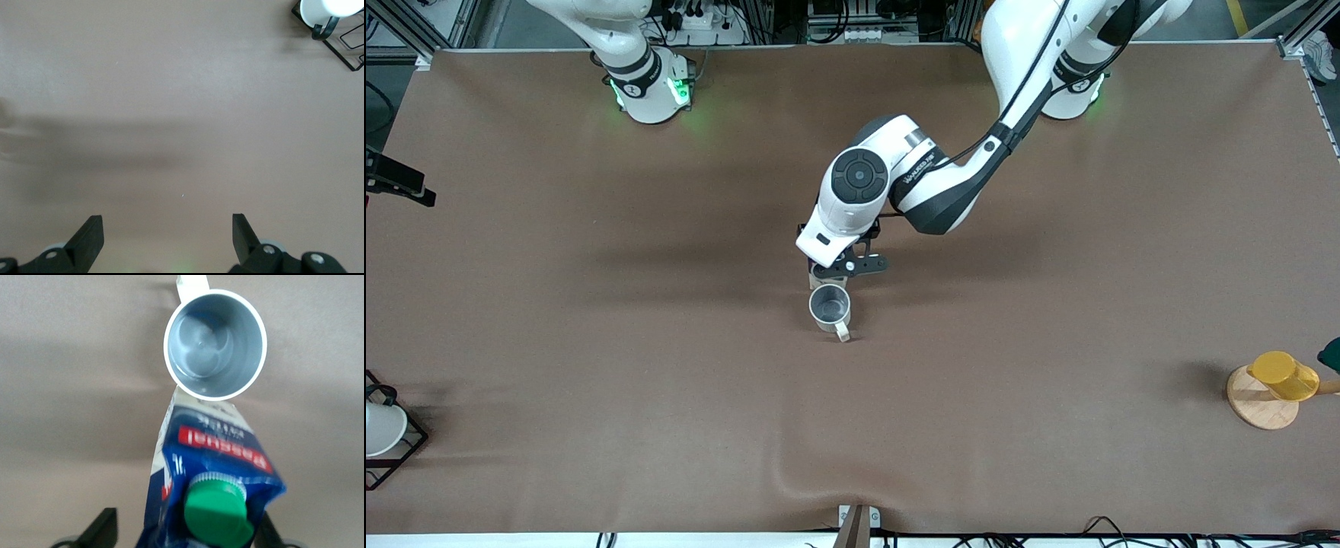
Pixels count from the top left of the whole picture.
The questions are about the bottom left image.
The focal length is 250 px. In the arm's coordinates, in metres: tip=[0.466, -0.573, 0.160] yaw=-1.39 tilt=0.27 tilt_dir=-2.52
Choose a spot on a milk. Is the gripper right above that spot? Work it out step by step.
Milk: at (212, 486)
Spot straight below the gripper: (185, 525)
Error right in the picture ≈ 0.012 m
Error up in the picture ≈ 0.050 m
Picture right, in the arm's axes = (cos(yaw), sin(yaw)) = (cos(-1.39), sin(-1.39)) = (0.180, -0.984)
Picture up, in the arm's axes = (-sin(yaw), cos(yaw)) = (0.984, 0.180)
Move = error right × picture right + error up × picture up = 0.012 × (0.180, -0.984) + 0.050 × (0.984, 0.180) = (0.051, -0.003) m
Target = tip + move = (0.466, -0.573) + (0.051, -0.003) = (0.517, -0.576) m
Length of the move = √(0.051² + (-0.003)²) = 0.051 m
Lined up (within 0.02 m)? 0.051 ≥ 0.02, so no
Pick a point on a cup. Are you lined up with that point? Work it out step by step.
Cup: at (215, 344)
Spot straight below the gripper: (185, 525)
Error right in the picture ≈ 0.047 m
Error up in the picture ≈ 0.112 m
Picture right, in the arm's axes = (cos(yaw), sin(yaw)) = (cos(-1.39), sin(-1.39)) = (0.180, -0.984)
Picture up, in the arm's axes = (-sin(yaw), cos(yaw)) = (0.984, 0.180)
Move = error right × picture right + error up × picture up = 0.047 × (0.180, -0.984) + 0.112 × (0.984, 0.180) = (0.119, -0.026) m
Target = tip + move = (0.466, -0.573) + (0.119, -0.026) = (0.585, -0.599) m
Length of the move = √(0.119² + (-0.026)²) = 0.122 m
Lined up (within 0.02 m)? 0.122 ≥ 0.02, so no
